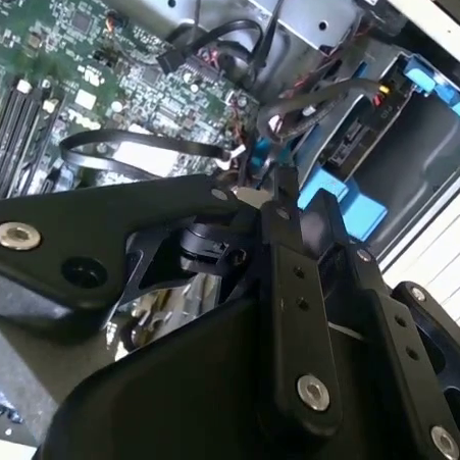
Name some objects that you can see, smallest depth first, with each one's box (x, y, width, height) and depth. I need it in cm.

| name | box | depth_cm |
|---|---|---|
| black cable | [257, 79, 125, 64] | 18.6 |
| black cable | [59, 130, 172, 50] | 18.9 |
| black cable | [283, 16, 79, 109] | 24.8 |
| black cable | [237, 142, 19, 45] | 28.7 |
| black cable | [157, 19, 107, 54] | 29.3 |

